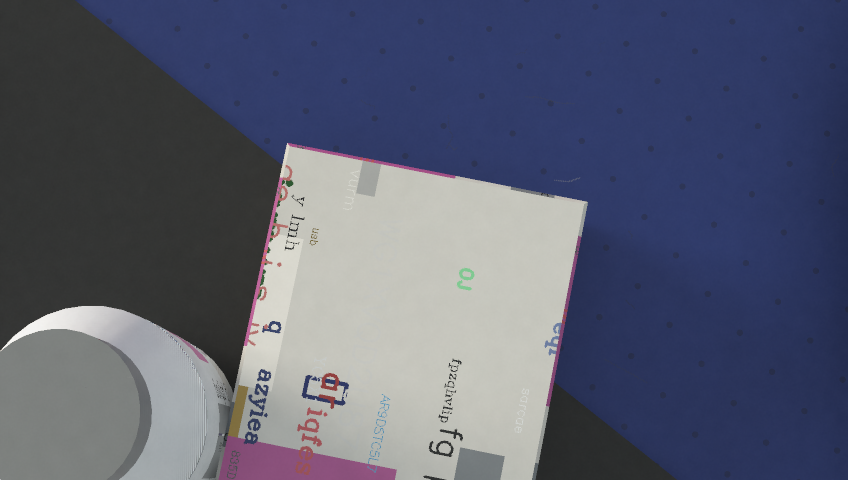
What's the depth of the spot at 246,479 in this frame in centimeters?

36.6

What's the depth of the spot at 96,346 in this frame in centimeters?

30.2

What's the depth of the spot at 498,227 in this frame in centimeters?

37.4

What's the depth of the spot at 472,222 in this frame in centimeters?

37.4

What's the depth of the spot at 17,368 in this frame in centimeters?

30.2

